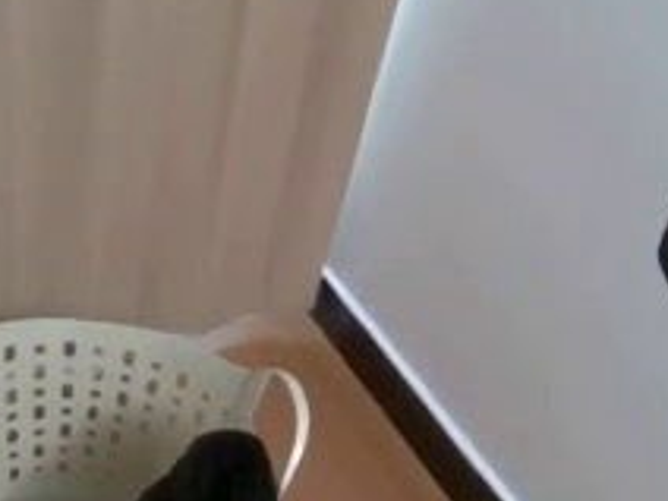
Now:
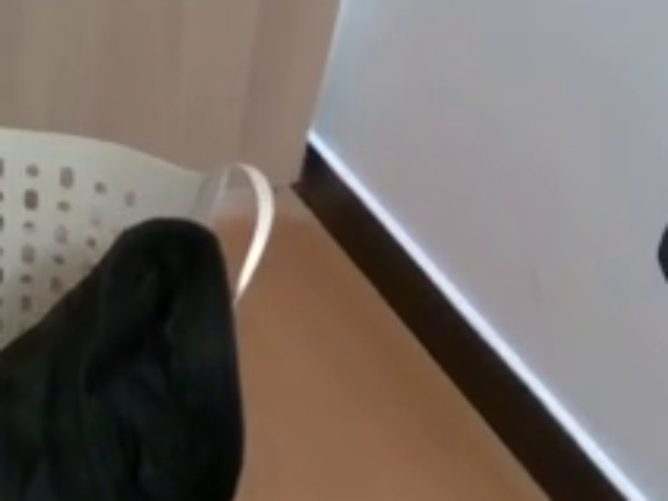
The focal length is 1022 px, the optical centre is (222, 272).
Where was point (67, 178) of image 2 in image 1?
[129, 357]
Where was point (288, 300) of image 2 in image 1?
[312, 421]
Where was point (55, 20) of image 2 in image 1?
[110, 203]
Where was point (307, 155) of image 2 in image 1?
[321, 287]
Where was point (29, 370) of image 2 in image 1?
out of view
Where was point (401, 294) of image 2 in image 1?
[411, 416]
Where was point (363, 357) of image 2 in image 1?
[378, 475]
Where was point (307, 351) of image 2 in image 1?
[329, 471]
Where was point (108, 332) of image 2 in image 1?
out of view
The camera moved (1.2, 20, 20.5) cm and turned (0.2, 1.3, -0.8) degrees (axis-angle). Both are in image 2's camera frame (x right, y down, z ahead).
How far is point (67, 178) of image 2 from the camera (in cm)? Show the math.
Match in image 1: (129, 357)
Lens distortion: small
Without the rotation = (129, 357) rotated by (-0.2, -1.3, 0.8) degrees = (104, 359)
Shift in y = 359 - 178 = 181 px
Pixels from centre = 359 - 272 = 87 px
Depth = (focal length × move down - pixels from centre × move ahead) / shift = (1022 × 20 - 87 × 20.5) / 181 = (20440 - 1783.5) / 181 = 18656.5 / 181 = 103.1 cm
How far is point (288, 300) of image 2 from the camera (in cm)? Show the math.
Match in image 1: (312, 421)
Lens distortion: small
Without the rotation = (312, 421) rotated by (-0.2, -1.3, 0.8) degrees = (287, 425)
Shift in y = 425 - 300 = 125 px
Pixels from centre = 425 - 272 = 153 px
Depth = (focal length × move down - pixels from centre × move ahead) / shift = (1022 × 20 - 153 × 20.5) / 125 = (20440 - 3136.5) / 125 = 17303.5 / 125 = 138.4 cm
